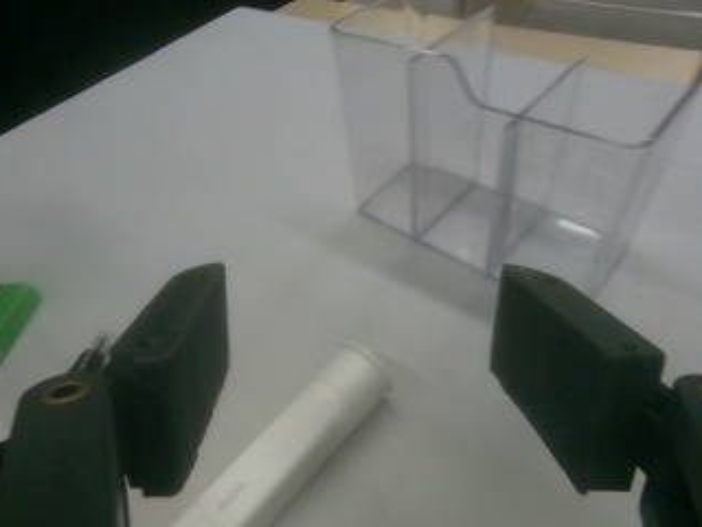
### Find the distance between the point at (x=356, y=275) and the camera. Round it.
0.24 meters

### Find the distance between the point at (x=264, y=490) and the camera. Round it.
0.15 meters

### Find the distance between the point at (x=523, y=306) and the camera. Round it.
0.09 meters

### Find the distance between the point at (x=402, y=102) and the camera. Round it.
0.20 meters

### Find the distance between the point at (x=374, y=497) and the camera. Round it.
0.17 meters

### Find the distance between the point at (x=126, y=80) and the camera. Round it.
0.43 meters

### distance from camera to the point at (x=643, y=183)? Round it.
0.17 meters

